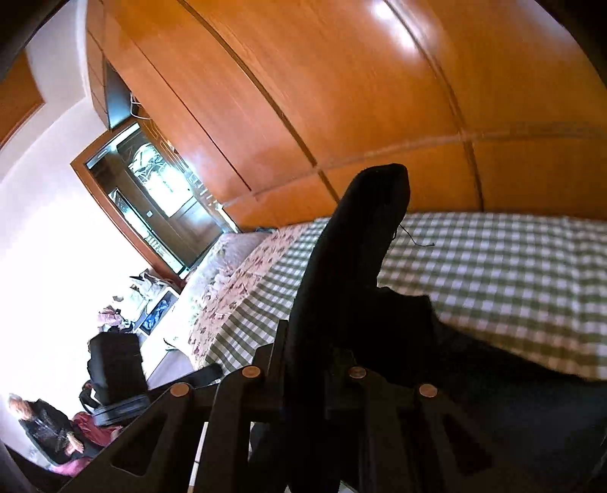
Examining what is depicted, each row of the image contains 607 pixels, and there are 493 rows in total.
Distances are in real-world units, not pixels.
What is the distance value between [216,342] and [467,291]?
22.36 inches

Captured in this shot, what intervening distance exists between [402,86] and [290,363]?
0.446 meters

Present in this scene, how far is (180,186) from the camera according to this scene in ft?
10.737

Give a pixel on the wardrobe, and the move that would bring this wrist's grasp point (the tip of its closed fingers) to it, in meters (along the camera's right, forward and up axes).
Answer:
[342, 95], offset (0.078, 0.252, 0.379)

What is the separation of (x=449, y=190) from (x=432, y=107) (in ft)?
0.586

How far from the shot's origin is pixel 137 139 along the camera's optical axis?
258.1 cm

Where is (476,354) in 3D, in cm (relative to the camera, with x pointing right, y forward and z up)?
(20.5, 20.8, -10.6)

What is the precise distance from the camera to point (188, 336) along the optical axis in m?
0.686

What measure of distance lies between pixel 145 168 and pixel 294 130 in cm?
357.5

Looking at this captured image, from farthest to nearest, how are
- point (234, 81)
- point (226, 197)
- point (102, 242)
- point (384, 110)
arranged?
point (102, 242) > point (226, 197) > point (234, 81) > point (384, 110)

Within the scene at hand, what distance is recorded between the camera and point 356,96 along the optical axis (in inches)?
14.44

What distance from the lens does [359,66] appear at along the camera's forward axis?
12.06 inches

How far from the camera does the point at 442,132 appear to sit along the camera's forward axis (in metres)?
0.319

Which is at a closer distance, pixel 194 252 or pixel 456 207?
pixel 456 207

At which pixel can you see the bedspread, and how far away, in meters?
(493, 273), 0.264 meters

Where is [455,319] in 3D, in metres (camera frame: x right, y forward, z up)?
(0.208, 0.266, -0.075)

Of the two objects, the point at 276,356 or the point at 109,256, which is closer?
the point at 276,356

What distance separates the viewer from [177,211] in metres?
3.352

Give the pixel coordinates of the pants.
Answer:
(353, 266)

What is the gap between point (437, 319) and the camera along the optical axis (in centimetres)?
27.3
